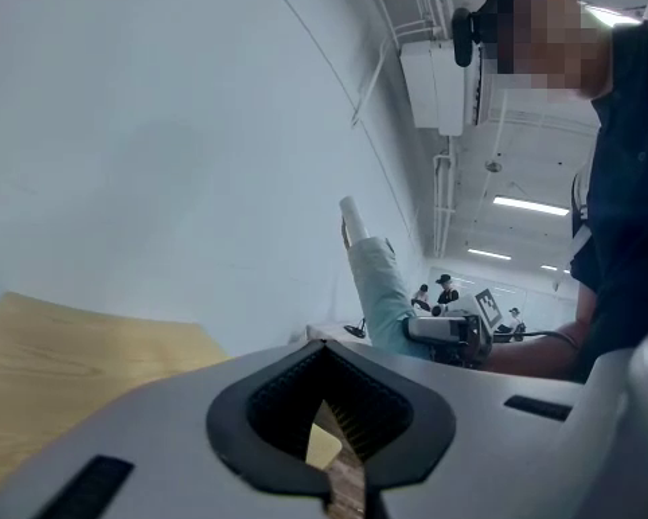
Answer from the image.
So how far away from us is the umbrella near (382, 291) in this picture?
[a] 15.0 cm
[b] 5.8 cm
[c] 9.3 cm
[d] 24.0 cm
[d] 24.0 cm
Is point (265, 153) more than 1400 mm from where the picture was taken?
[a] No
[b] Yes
[a] No
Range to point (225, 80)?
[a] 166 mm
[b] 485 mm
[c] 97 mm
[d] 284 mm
[b] 485 mm
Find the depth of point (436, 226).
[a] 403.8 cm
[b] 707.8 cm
[a] 403.8 cm
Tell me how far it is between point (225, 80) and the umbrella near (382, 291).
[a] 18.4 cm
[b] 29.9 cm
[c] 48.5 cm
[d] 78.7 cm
[d] 78.7 cm
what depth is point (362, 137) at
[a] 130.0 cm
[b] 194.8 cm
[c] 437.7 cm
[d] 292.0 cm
[a] 130.0 cm
